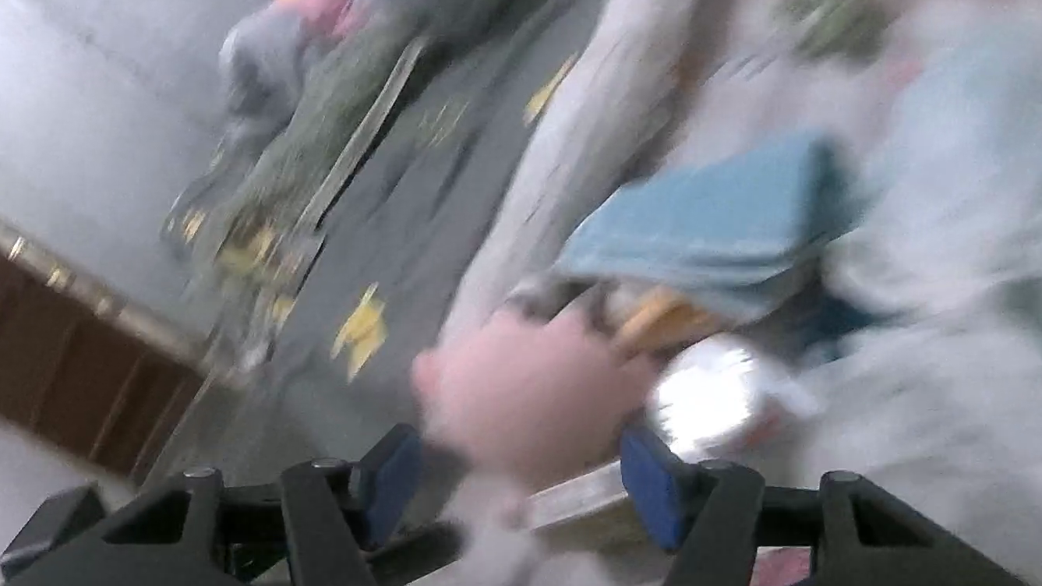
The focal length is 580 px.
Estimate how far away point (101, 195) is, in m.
2.118
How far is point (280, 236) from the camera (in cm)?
61.7
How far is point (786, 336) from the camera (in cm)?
27.8
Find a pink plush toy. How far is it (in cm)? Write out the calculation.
Pixel: (533, 400)
Edges: (476, 467), (576, 307)
Size in pixels = sqrt((576 - 476)^2 + (467 - 307)^2) = 189 px
Actual size ≈ 10.3 cm
Distance = focal length * actual size / size in pixels = 580 * 10.3 / 189 = 31.6 cm
